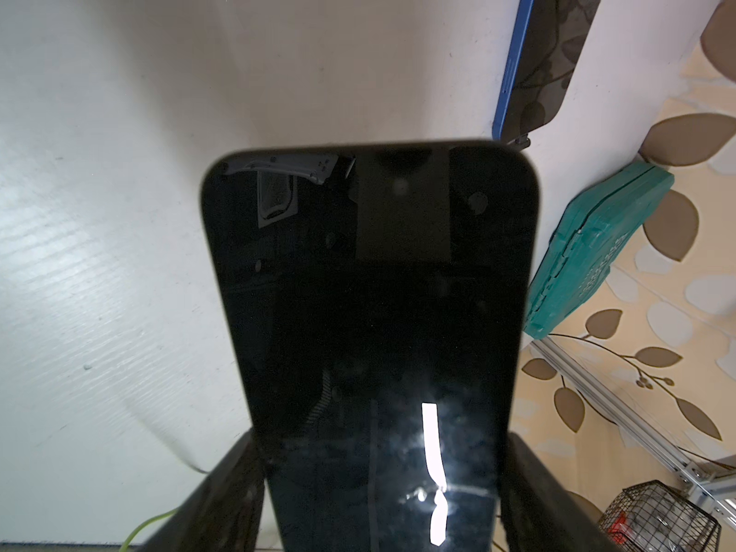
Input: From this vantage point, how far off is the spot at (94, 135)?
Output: 102mm
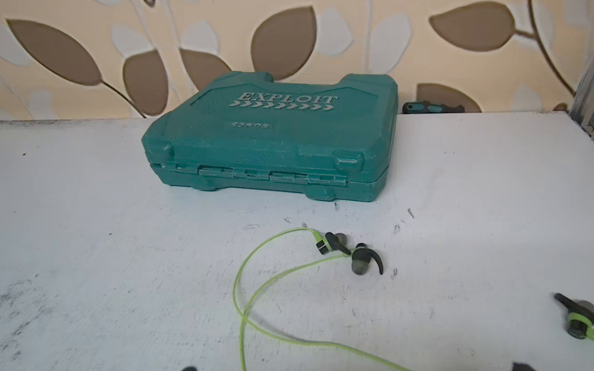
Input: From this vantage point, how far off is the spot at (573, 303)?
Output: 168mm
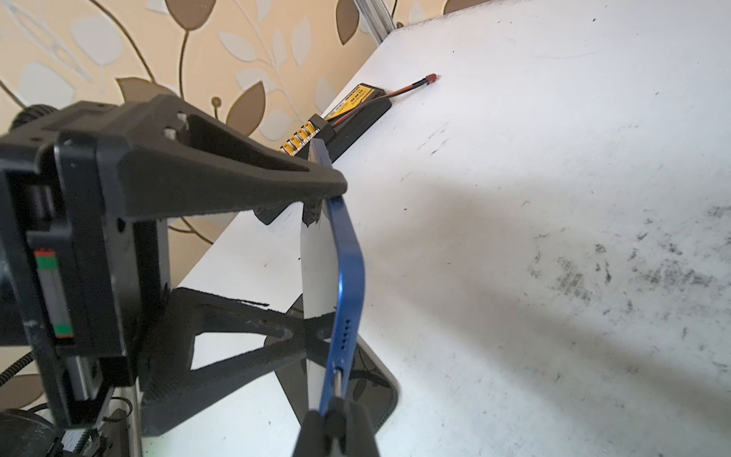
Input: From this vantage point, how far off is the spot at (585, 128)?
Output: 304mm
